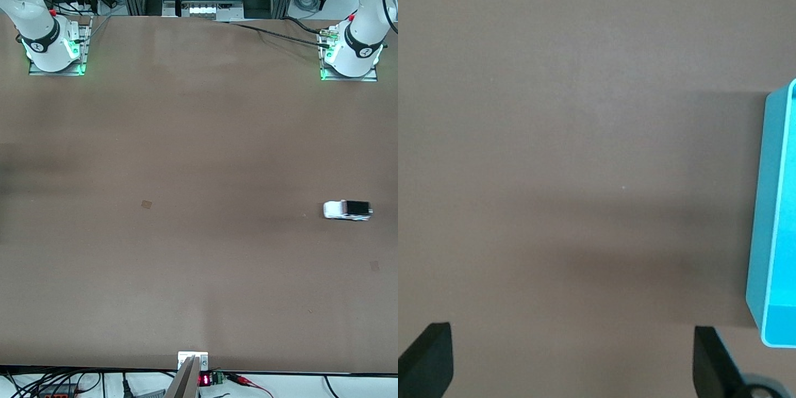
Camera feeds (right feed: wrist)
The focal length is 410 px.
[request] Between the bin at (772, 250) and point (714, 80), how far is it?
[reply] about 23.2 cm
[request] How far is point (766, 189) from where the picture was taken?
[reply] about 51.6 cm
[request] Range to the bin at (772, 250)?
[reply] about 48.0 cm
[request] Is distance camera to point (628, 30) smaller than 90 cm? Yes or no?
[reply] yes
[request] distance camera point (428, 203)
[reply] about 59.5 cm
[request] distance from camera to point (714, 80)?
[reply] about 54.0 cm
